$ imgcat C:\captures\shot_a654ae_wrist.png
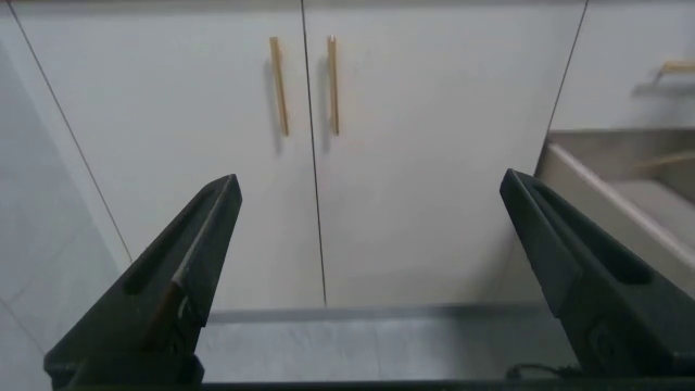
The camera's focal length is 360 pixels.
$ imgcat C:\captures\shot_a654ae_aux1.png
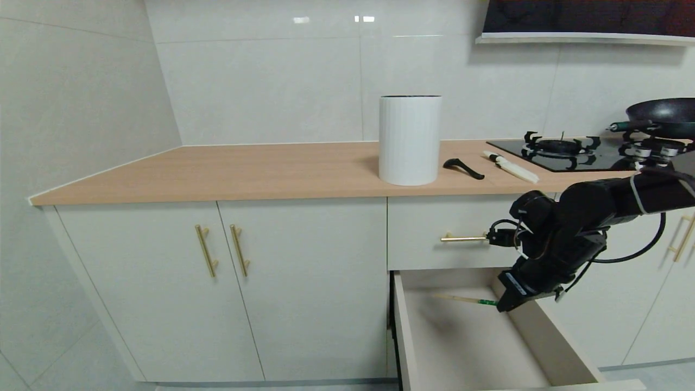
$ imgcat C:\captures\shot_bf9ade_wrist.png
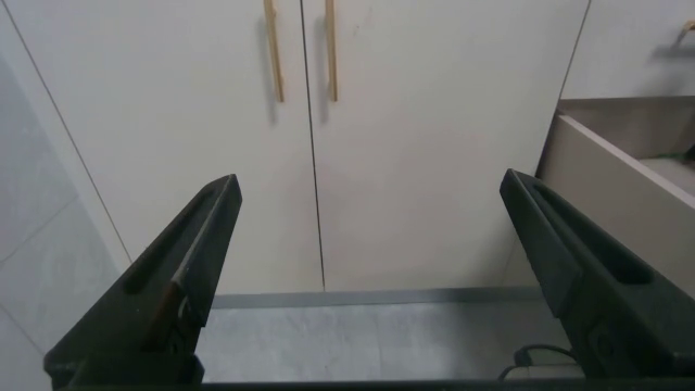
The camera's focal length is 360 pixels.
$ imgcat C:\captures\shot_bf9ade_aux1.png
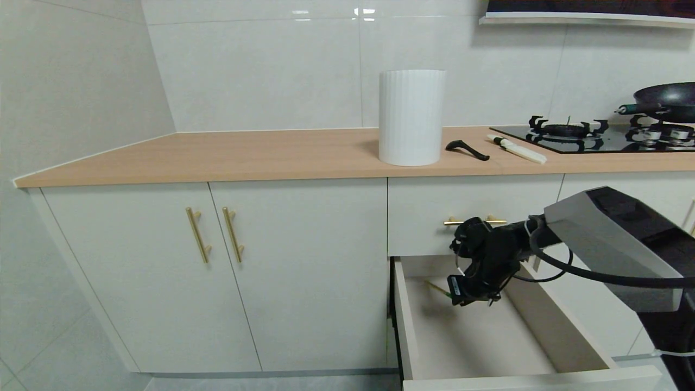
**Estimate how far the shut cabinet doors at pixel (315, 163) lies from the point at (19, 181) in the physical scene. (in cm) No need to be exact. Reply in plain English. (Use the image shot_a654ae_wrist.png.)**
Around 44 centimetres.

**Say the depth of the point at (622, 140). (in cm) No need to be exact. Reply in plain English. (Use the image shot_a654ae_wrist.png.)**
Around 70 centimetres.

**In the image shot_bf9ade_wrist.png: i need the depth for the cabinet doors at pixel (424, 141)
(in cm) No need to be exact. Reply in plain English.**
Depth: 58 centimetres.

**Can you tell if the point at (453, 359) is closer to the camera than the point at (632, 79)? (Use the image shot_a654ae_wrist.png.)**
no

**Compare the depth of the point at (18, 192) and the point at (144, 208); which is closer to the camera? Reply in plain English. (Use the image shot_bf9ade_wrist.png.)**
Looks like the point at (18, 192).

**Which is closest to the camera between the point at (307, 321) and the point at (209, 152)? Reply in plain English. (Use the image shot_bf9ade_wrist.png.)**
That's the point at (209, 152).

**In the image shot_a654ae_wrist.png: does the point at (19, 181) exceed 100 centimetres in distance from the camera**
no

